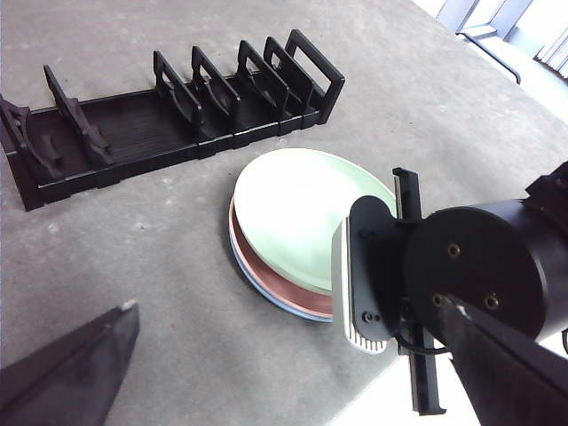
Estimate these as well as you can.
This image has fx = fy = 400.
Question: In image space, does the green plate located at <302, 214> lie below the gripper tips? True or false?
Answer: False.

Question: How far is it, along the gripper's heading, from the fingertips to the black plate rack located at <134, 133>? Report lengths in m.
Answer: 0.38 m from the fingertips.

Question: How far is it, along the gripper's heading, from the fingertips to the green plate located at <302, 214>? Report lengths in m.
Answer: 0.32 m from the fingertips.

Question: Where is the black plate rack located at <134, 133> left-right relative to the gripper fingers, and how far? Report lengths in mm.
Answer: 187 mm left to line up with the black plate rack located at <134, 133>.

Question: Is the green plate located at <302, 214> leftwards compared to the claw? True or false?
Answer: False.

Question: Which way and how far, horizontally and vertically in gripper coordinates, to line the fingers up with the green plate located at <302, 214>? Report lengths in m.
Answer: The sideways and vertical offset from the gripper's axis to the green plate located at <302, 214> is 0.01 m right and 0.09 m down.

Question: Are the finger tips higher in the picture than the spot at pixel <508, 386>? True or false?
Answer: True.

